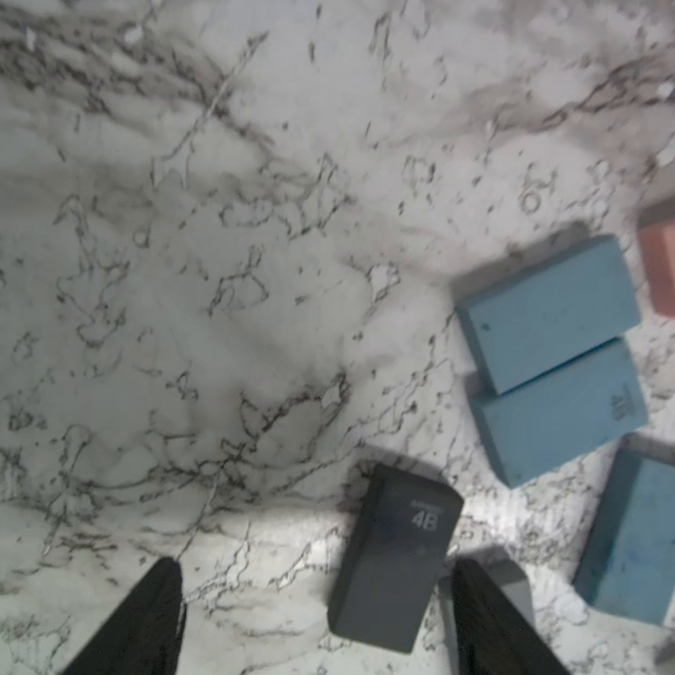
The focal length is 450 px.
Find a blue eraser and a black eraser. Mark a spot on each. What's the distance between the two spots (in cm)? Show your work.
Blue eraser: pixel (530, 323), depth ≈ 12.0 cm
Black eraser: pixel (395, 554), depth ≈ 12.3 cm
Gap across the image ≈ 6.8 cm
Depth gap = 12.3 − 12.0 = 0.3 cm
Straight-line distance = √(gap across the image² + depth gap²) = √(6.8² + 0.3²) = 6.8 cm
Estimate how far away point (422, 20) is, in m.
0.116
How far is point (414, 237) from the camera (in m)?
0.123
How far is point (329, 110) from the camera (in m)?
0.117
